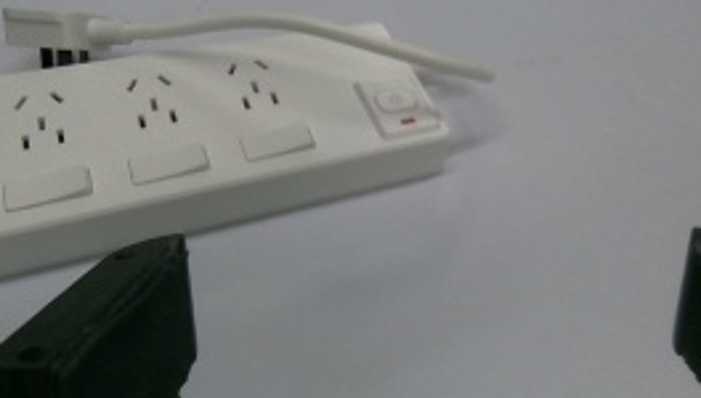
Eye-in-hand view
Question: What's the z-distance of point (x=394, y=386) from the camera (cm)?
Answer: Roughly 20.9 centimetres from the viewpoint.

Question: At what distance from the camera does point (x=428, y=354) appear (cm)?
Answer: I'd say 21.8 centimetres.

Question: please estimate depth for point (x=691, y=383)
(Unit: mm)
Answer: The depth is 219 millimetres.

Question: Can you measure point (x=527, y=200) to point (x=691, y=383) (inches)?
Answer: That's roughly 4.1 inches.

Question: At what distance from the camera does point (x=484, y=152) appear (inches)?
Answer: 11.3 inches from the camera.

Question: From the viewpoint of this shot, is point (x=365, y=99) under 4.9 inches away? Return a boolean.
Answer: False

